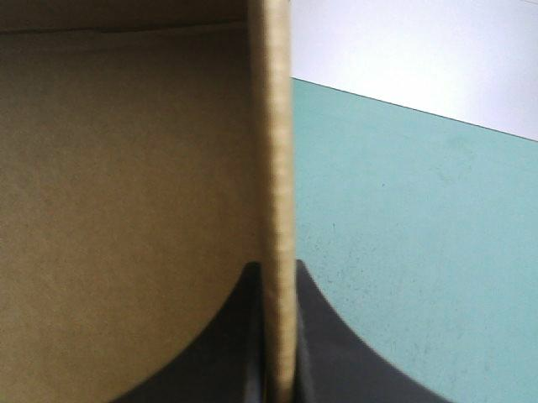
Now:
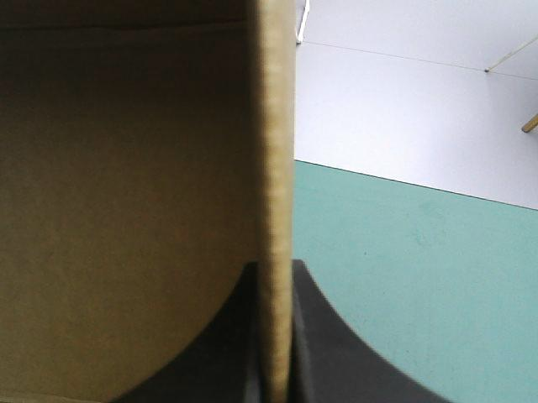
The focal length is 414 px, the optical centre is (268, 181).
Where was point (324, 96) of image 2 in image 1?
[358, 18]
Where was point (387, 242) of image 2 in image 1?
[408, 174]
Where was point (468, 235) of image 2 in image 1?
[496, 173]
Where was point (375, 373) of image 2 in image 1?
on the gripper
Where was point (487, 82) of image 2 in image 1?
out of view
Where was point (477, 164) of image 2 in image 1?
[517, 100]
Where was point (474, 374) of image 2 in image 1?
[481, 309]
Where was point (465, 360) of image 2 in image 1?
[473, 295]
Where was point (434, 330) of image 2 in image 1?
[445, 263]
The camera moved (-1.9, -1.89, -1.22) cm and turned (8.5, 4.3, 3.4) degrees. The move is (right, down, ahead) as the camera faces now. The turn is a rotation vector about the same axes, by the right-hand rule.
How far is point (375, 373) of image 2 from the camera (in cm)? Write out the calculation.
Same point in image 1: it moves with the camera, so can't triangulate
Estimated depth ≈ 6.7 cm
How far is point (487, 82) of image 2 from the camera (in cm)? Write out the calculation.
Same point in image 1: out of view, so can't triangulate
Estimated depth ≈ 82.5 cm
